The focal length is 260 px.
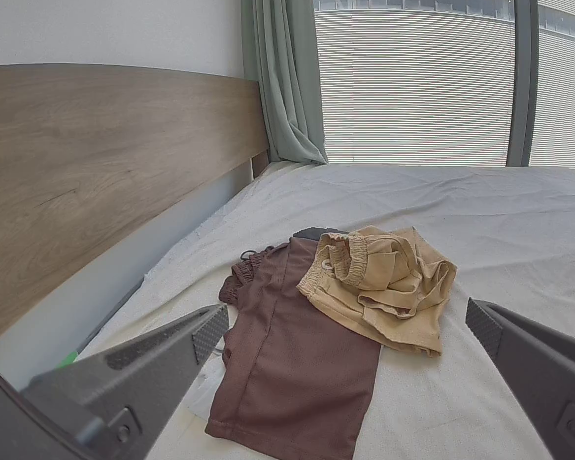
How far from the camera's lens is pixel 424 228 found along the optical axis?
2.226 feet

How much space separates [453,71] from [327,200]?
3.733ft

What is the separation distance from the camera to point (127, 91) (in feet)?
1.74

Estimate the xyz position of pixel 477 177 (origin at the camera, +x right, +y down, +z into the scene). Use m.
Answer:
(0.919, -0.227, 1.007)

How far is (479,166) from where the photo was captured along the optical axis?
1.17m

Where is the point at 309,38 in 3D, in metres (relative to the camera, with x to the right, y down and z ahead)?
(0.076, -0.978, 1.082)

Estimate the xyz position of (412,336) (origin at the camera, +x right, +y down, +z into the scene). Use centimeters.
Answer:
(18.8, 17.5, 36.6)

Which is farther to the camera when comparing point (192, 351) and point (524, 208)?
point (524, 208)

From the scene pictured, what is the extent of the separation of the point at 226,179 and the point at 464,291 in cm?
98.5

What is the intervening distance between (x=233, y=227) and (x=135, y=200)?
290mm

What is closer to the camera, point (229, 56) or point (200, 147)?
point (200, 147)

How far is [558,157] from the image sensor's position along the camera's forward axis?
1.03 meters

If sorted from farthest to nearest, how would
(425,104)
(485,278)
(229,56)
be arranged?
1. (425,104)
2. (229,56)
3. (485,278)

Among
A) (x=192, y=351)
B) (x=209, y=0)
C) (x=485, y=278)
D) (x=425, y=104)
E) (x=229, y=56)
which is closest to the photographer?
(x=192, y=351)

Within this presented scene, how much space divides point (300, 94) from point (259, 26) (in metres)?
0.43

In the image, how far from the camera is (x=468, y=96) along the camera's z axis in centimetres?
112.7

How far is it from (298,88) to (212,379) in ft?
4.25

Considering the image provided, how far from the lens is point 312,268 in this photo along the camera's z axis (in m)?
0.49

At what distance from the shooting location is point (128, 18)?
508 mm

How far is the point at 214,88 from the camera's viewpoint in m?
0.89

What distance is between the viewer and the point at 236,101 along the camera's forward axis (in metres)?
1.07

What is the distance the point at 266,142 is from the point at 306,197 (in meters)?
0.62

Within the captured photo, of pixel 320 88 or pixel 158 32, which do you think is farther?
pixel 320 88
